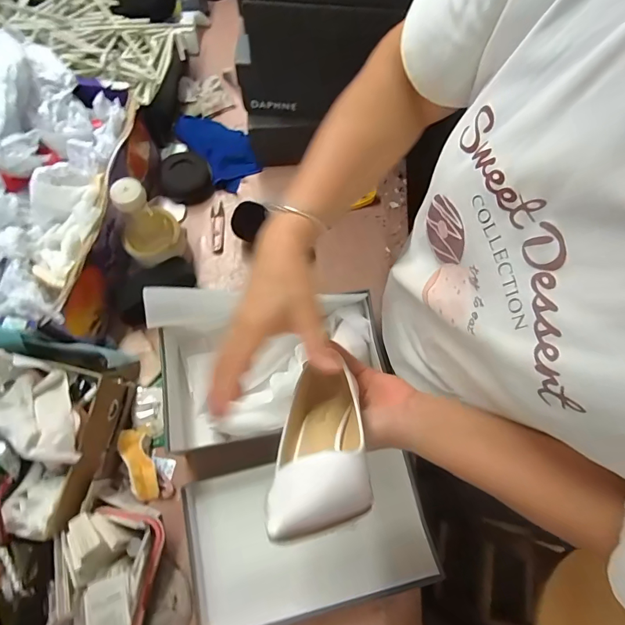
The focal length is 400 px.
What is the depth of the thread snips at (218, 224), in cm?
70.3
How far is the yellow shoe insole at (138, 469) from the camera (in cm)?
54.7
